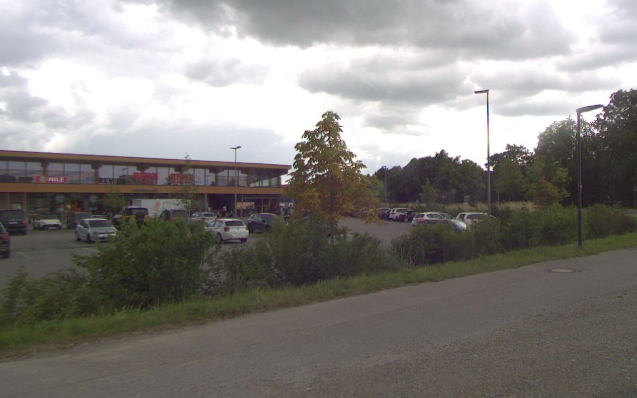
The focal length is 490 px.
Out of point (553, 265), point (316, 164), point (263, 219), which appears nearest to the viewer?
point (553, 265)

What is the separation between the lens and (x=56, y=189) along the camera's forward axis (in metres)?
58.7

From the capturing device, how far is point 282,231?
40.8 ft

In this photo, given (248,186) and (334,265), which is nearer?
(334,265)

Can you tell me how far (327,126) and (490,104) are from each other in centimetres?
1439

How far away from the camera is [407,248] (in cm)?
1633

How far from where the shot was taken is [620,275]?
893cm

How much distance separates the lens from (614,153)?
204ft

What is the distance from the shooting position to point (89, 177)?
68.6m

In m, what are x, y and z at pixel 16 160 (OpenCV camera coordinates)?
(-36.44, -4.53, 64.31)

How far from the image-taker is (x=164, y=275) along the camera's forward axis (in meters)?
11.3

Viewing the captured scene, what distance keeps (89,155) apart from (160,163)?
9897mm

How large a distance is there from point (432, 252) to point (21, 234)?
35.5 meters

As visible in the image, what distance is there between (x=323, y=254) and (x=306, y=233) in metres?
1.02

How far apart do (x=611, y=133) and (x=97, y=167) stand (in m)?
67.4

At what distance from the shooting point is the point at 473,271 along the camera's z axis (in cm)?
1018

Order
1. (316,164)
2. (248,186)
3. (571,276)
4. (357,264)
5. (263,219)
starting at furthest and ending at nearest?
(248,186), (263,219), (316,164), (357,264), (571,276)

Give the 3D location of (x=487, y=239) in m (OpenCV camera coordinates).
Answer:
(5.78, 1.32, 16.37)

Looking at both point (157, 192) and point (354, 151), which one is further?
point (157, 192)

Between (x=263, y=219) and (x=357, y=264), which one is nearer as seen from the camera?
(x=357, y=264)

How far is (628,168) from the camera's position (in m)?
57.5

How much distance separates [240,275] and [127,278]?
9.16ft

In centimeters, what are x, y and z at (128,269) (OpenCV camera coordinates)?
(-398, 143, 1099)
